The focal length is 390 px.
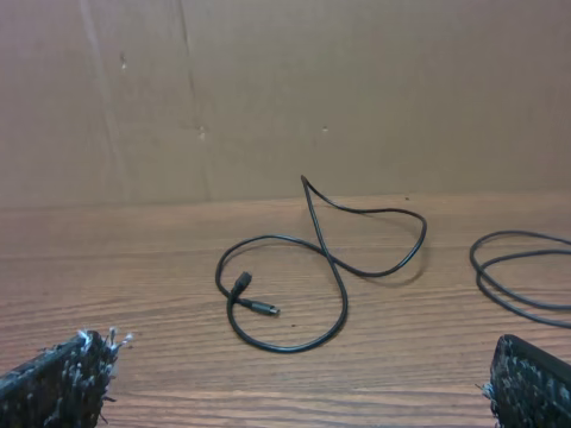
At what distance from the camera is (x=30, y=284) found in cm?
46.8

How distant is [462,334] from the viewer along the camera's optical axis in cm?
33.6

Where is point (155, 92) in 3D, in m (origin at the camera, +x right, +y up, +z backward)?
(-0.195, 0.183, -0.587)

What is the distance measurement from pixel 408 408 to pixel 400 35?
0.469m

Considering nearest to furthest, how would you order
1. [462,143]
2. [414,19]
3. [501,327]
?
[501,327] → [414,19] → [462,143]

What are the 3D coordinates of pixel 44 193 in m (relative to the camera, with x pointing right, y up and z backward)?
(-0.408, 0.036, -0.672)

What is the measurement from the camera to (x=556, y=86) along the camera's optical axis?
1.749 feet

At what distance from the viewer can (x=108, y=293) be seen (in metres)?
0.440

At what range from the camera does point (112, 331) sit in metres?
0.384

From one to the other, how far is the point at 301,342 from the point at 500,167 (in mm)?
449

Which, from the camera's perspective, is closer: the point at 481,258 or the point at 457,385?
the point at 457,385

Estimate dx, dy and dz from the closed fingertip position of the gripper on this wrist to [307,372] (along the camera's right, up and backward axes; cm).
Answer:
(1.4, -9.6, -22.2)

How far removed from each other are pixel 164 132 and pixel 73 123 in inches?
5.70

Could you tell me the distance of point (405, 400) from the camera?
0.931ft

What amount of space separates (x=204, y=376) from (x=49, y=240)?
376 millimetres

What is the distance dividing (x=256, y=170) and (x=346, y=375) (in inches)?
15.21

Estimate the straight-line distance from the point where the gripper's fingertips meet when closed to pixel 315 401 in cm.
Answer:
22.5

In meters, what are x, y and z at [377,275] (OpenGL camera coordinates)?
(0.102, -0.067, -0.421)

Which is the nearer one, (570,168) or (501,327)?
(501,327)

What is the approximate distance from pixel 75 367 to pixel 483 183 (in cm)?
64.0

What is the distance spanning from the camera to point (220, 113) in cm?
59.3

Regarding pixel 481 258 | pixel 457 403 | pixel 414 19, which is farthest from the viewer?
pixel 414 19

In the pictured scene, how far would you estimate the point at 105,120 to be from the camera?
612 millimetres

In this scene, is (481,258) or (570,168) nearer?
(481,258)

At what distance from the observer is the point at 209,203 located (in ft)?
2.103

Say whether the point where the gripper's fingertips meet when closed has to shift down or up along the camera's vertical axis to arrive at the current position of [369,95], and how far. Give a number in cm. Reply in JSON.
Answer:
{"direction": "up", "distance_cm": 20.9}

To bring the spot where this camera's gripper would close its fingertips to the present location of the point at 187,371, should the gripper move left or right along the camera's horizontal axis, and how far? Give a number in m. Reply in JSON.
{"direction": "left", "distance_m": 0.087}
